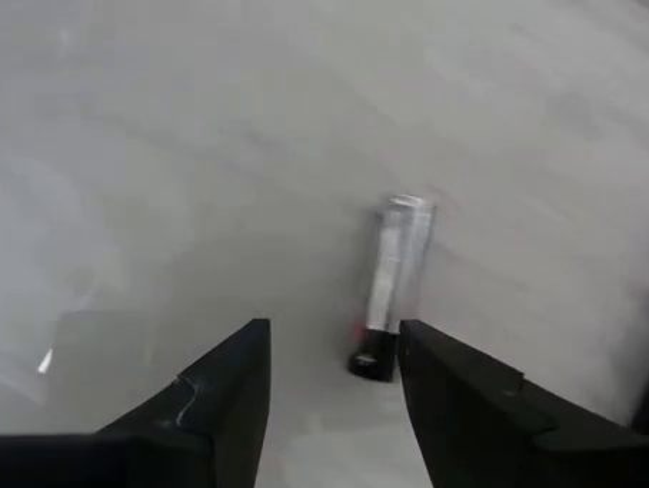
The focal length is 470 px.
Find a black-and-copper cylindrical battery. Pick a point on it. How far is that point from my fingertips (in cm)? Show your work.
Where the fingertips would meet: pixel (335, 338), depth ≈ 10.9 cm
Black-and-copper cylindrical battery: pixel (408, 212), depth ≈ 14.0 cm
Forward = object depth - fingertip depth = 14.0 - 10.9 = 3.1 cm
Right of the fingertips ≈ 2.5 cm
Down from the fingertips ≈ -3.3 cm
Total distance = √(forward² + right² + down²) = √(3.1² + 2.5² + (-3.3)²) = 5.2 cm
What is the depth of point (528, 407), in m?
0.064
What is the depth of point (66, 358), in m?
0.126
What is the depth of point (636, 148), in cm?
15.1
